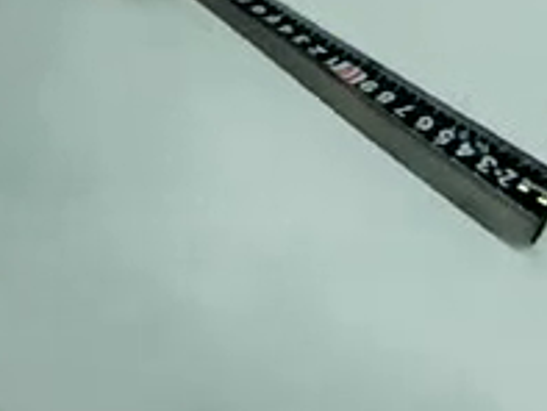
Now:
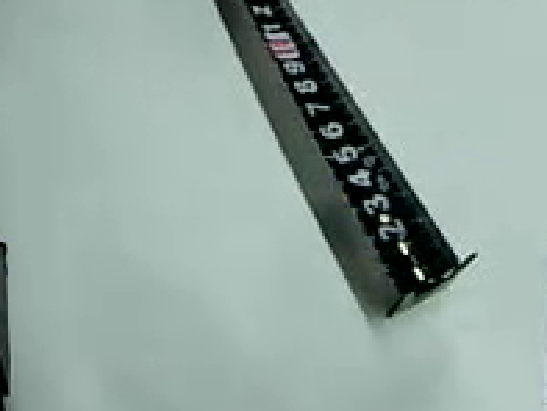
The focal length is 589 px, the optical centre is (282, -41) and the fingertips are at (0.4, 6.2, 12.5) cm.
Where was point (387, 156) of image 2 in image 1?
[477, 125]
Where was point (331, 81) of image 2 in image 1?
[403, 85]
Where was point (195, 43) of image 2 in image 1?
[268, 99]
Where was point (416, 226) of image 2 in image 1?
[524, 167]
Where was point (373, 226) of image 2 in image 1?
[494, 181]
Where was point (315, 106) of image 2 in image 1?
[402, 110]
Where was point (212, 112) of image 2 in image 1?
[308, 149]
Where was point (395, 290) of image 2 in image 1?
[536, 219]
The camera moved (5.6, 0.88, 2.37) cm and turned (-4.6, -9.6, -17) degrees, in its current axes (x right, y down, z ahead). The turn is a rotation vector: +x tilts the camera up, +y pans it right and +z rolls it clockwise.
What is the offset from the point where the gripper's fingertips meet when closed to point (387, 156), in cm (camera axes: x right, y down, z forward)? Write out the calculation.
Same point in image 1: (477, 125)
Lens distortion: large, but it mostly cancels out here
Without the rotation = (477, 125) rotated by (4.6, 9.6, 17) degrees = (532, 151)
Shift in x = 532 − 387 = 145 px
Pixels from centre = 532 − 282 = 250 px
Depth = (focal length × move right − pixels from centre × move ahead) ÷ shift = (589 × 5.6 − 250 × 2.37) ÷ 145 = (3298.4 − 592.5) ÷ 145 = 2705.9 ÷ 145 = 18.7 cm
Right of the camera ≈ 3.5 cm
Down from the camera ≈ 6.6 cm
Offset = (right, down, depth) − fingertips = (3.5, 6.6, 18.7) − (0.4, 6.2, 12.5) = (3.1, 0.4, 6.2) cm
Is that point where the fingertips would close? no
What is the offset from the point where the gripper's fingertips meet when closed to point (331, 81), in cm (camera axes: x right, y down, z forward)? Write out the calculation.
Same point in image 1: (403, 85)
Lens distortion: small
Without the rotation = (403, 85) rotated by (4.6, 9.6, 17) degrees = (469, 87)
Shift in x = 469 − 331 = 138 px
Pixels from centre = 469 − 282 = 187 px
Depth = (focal length × move right − pixels from centre × move ahead) ÷ shift = (589 × 5.6 − 187 × 2.37) ÷ 138 = (3298.4 − 443.19) ÷ 138 = 2855.21 ÷ 138 = 20.7 cm
Right of the camera = (x − centre x) × depth ÷ focal length = (331 − 282) × 20.7 ÷ 589 = 1.7 cm
Down from the camera = (y − centre y) × depth ÷ focal length = (81 − (-41)) × 20.7 ÷ 589 = 4.3 cm
Offset = (right, down, depth) − fingertips = (1.7, 4.3, 20.7) − (0.4, 6.2, 12.5) = (1.3, -1.9, 8.2) cm
Is that point where the fingertips would close? no
